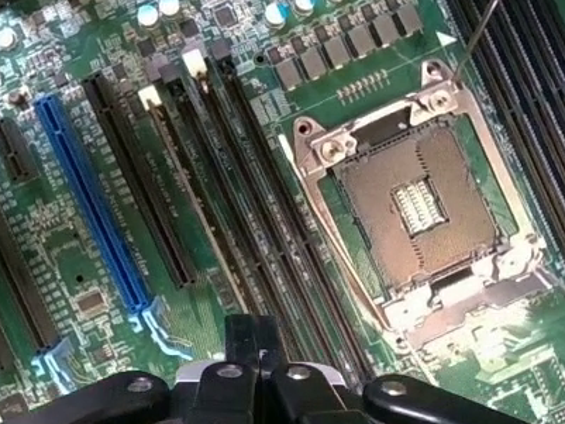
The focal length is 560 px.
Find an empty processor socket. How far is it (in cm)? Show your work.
Position in the image: (419, 209)
Opposite edges: (376, 110), (464, 315)
Apparent span = √((464 - 376)² + (315 - 110)²) = 223 px
Physical span ≈ 8.6 cm
Distance = focal length · physical span / apparent span = 560 · 8.6 / 223 = 21.6 cm
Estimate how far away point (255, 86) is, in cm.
22.1
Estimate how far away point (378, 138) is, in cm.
21.9
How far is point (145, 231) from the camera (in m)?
0.22
